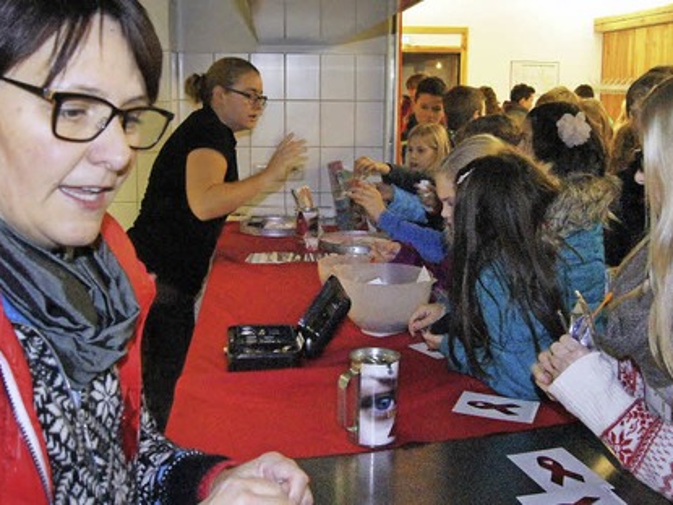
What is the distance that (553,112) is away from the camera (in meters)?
2.90

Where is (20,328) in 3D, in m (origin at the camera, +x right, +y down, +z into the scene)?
(-0.36, 0.09, 0.92)

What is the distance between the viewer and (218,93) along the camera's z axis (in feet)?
11.6

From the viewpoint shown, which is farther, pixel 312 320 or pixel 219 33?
pixel 219 33

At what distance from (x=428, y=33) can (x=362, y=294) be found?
24.9ft

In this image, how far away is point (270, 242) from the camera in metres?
3.92

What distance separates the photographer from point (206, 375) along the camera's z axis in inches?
72.9

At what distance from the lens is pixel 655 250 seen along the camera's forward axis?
138 centimetres

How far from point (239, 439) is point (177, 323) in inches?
77.6

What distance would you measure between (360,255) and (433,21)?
7.03 m

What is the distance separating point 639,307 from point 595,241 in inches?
29.2

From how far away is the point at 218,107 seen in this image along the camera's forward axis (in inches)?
140

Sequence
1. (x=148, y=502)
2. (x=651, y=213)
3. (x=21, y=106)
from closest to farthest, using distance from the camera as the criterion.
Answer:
(x=21, y=106), (x=148, y=502), (x=651, y=213)

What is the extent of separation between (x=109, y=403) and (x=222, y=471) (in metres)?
0.20

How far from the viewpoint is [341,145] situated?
5.09 metres

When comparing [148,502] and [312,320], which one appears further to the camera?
[312,320]

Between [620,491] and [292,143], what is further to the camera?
[292,143]

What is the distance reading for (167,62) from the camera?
4904mm

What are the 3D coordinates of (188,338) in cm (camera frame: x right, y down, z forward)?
(-64, 37, 348)

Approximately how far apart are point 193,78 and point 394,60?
130 centimetres

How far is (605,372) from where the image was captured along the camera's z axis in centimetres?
136

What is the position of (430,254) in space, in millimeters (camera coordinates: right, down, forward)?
(348, 6, 2979)

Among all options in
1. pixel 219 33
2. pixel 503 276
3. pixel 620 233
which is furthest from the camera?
pixel 219 33
